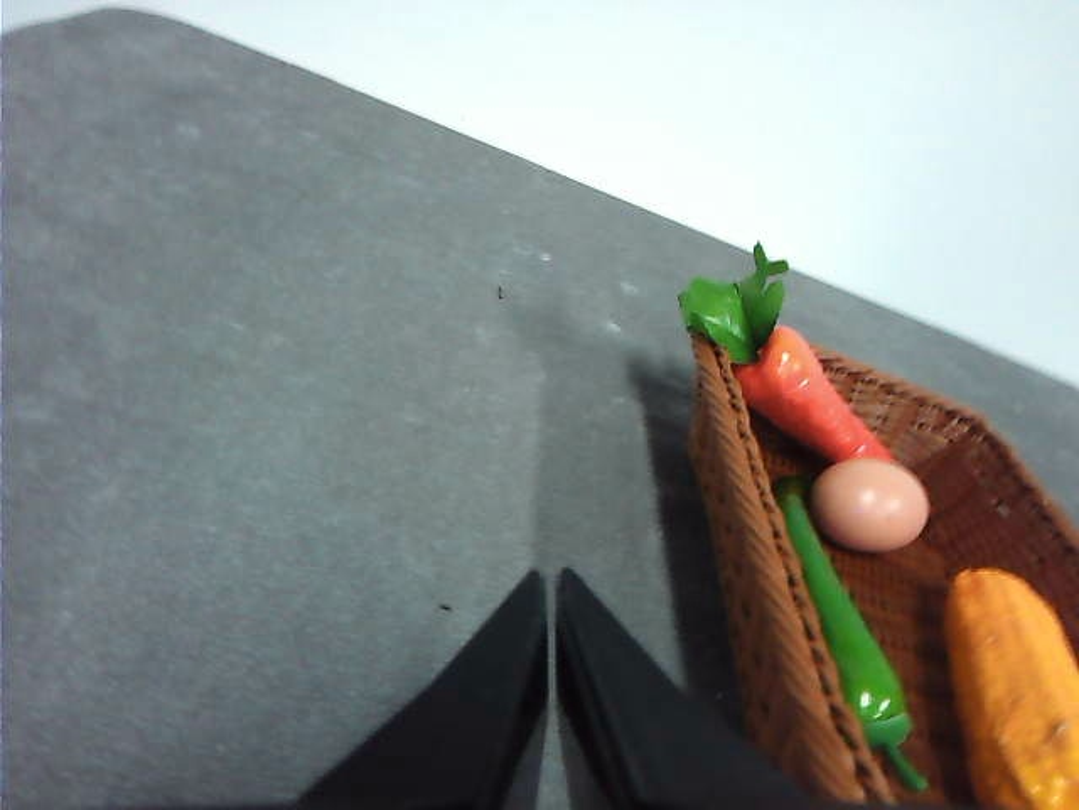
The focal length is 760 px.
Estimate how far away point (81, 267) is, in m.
0.348
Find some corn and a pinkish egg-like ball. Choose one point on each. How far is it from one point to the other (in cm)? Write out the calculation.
Corn: pixel (1015, 680), depth: about 27.9 cm
Pinkish egg-like ball: pixel (872, 503), depth: about 35.7 cm
Gap in the image plane: about 5.8 cm
Depth gap = 35.7 - 27.9 = 7.8 cm
Distance = sqrt(gap in the image plane^2 + depth gap^2) = sqrt(5.8^2 + 7.8^2) = 9.7 cm
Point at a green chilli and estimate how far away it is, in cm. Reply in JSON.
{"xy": [842, 616], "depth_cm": 28.3}
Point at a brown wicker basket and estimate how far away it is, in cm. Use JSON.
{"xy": [754, 559], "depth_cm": 26.5}
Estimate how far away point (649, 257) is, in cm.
65.6
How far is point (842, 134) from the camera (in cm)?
72.7
